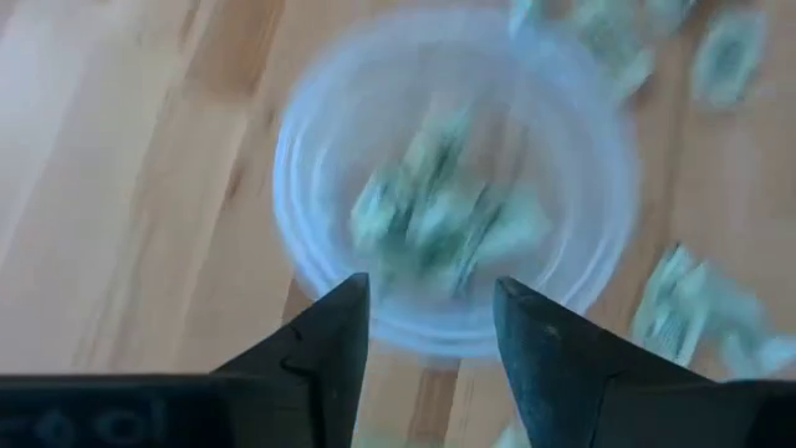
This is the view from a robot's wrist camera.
Going by the hand-eye camera, the hand must shift toward the pale green sachet at (734,44) up.
For the fingertips to be even with the pale green sachet at (734,44), the arm must advance 15.2 cm.
To grasp the pale green sachet at (734,44), the jaws have to slide right.
